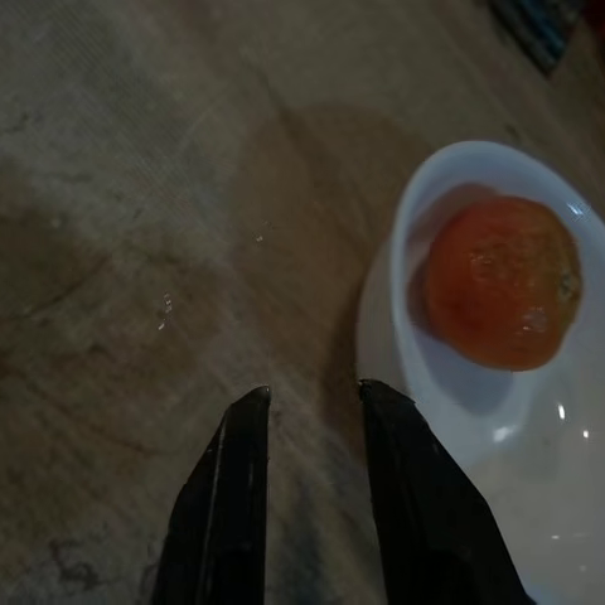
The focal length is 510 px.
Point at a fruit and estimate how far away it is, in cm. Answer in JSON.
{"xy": [502, 267], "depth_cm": 16.5}
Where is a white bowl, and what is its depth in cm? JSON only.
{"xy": [564, 444], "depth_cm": 21.0}
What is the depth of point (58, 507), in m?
0.113
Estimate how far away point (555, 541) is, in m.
0.183
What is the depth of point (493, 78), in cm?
30.6
